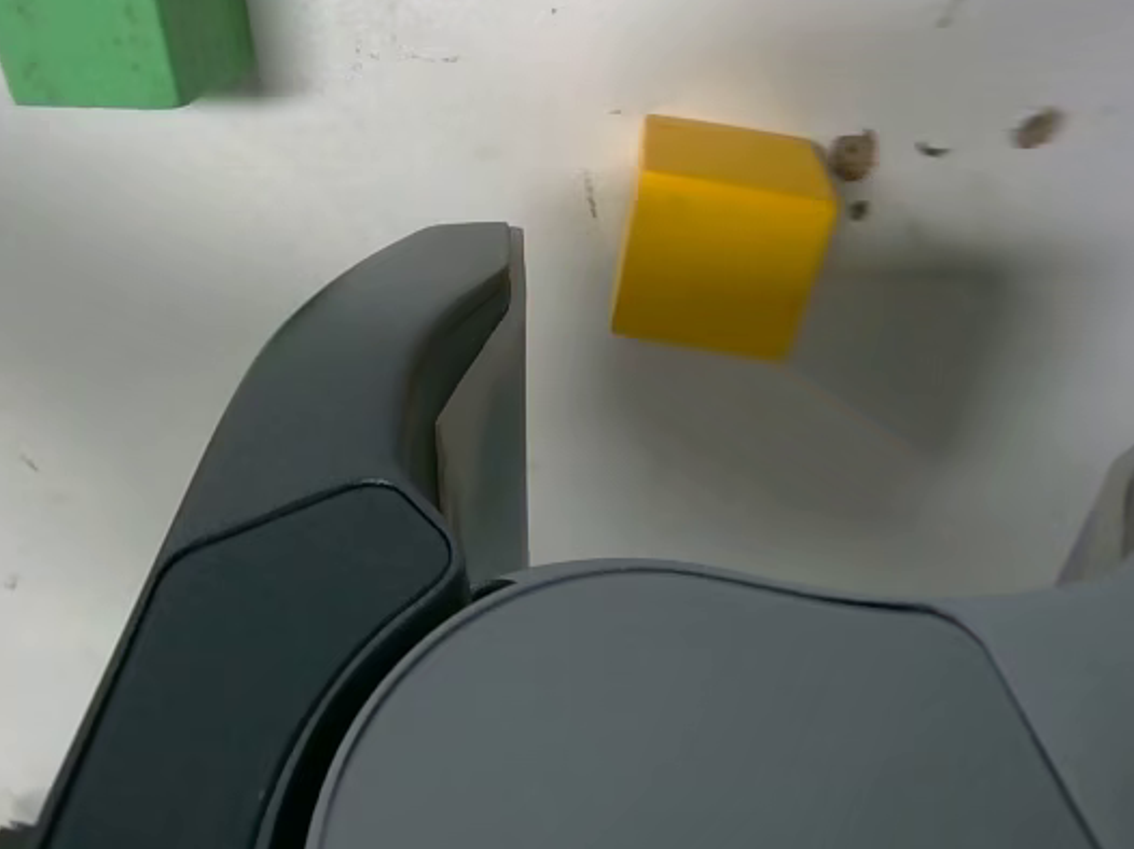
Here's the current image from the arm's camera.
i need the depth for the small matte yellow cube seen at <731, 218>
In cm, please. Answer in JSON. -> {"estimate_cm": 17.4}
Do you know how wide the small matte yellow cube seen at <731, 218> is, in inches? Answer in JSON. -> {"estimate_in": 1.6}
